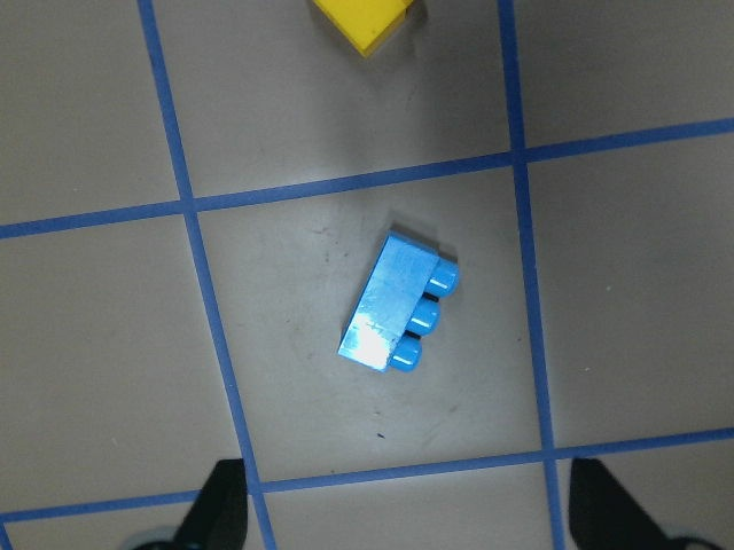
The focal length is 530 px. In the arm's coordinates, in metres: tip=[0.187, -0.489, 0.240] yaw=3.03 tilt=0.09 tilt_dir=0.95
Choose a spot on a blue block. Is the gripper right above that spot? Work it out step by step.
Blue block: pixel (408, 269)
Where the gripper would land: (403, 302)
Offset right in the image ≈ 0.004 m
Offset up in the image ≈ 0.023 m
Image right, in the arm's axes = (cos(yaw), sin(yaw)) = (cos(3.03), sin(3.03)) = (-0.994, 0.111)
Image up, in the arm's axes = (-sin(yaw), cos(yaw)) = (-0.111, -0.994)
Move = offset right · image right + offset up · image up = 0.004 · (-0.994, 0.111) + 0.023 · (-0.111, -0.994) = (-0.007, -0.022) m
New position = tip + move = (0.187, -0.489) + (-0.007, -0.022) = (0.180, -0.511) m
Length of the move = √((-0.007)² + (-0.022)²) = 0.023 m
Lined up (within 0.02 m)? 0.023 ≥ 0.02, so no
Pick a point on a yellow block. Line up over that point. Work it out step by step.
Yellow block: pixel (365, 22)
Where the gripper would land: (403, 302)
Offset right in the image ≈ -0.021 m
Offset up in the image ≈ 0.179 m
Image right, in the arm's axes = (cos(yaw), sin(yaw)) = (cos(3.03), sin(3.03)) = (-0.994, 0.111)
Image up, in the arm's axes = (-sin(yaw), cos(yaw)) = (-0.111, -0.994)
Move = offset right · image right + offset up · image up = -0.021 · (-0.994, 0.111) + 0.179 · (-0.111, -0.994) = (0.001, -0.180) m
New position = tip + move = (0.187, -0.489) + (0.001, -0.180) = (0.188, -0.669) m
Length of the move = √(0.001² + (-0.180)²) = 0.180 m
Lined up to begin with (within 0.02 m)? 0.180 ≥ 0.02, so no
